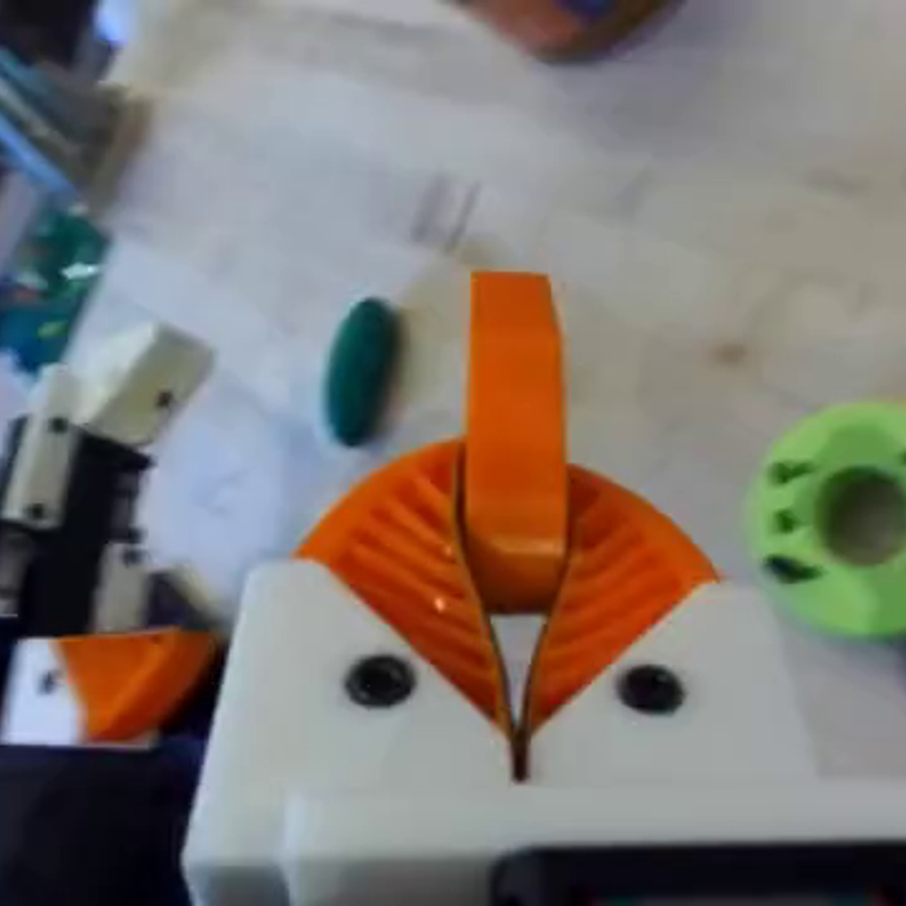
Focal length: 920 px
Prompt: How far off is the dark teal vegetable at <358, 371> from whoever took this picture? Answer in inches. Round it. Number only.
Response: 21

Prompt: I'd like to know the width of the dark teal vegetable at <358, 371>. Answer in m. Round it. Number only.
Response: 0.04

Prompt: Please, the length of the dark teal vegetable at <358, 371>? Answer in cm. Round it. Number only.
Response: 9

